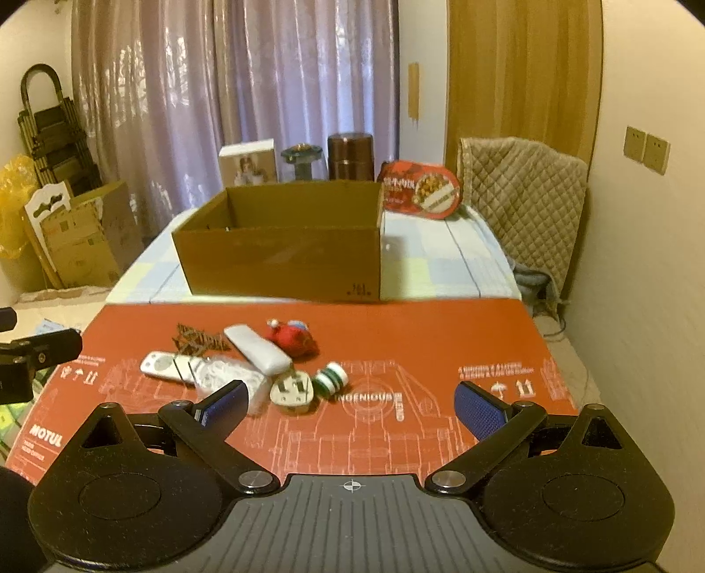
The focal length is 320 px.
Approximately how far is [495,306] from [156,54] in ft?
6.213

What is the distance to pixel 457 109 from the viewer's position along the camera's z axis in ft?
2.290

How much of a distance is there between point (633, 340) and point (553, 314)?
30.0 cm

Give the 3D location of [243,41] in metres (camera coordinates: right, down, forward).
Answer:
(-0.514, -1.243, 1.120)

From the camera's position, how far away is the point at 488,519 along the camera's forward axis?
0.144 feet

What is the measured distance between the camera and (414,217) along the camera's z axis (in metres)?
0.759

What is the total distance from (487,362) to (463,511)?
1.281ft

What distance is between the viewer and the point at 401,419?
0.344 metres

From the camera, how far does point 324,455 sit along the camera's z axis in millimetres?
313

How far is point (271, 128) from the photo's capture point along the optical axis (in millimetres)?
1456

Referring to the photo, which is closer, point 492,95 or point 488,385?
point 488,385

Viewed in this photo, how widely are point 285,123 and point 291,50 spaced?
390mm

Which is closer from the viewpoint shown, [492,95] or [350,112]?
[492,95]

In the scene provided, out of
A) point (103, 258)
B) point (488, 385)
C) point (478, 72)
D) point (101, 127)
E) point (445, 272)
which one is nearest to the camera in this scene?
point (488, 385)

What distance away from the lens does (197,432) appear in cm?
7.3

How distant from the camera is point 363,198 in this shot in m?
0.609

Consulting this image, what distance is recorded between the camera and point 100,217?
964mm

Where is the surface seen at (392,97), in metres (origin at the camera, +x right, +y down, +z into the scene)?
(0.191, -0.981, 1.330)

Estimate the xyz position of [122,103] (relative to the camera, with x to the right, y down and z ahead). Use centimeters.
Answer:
(-126.9, -111.4, 123.1)

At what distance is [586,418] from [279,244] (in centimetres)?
43.6

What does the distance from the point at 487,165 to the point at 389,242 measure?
0.361 metres

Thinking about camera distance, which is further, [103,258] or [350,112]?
[350,112]

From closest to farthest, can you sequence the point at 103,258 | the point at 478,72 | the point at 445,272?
the point at 445,272 → the point at 478,72 → the point at 103,258
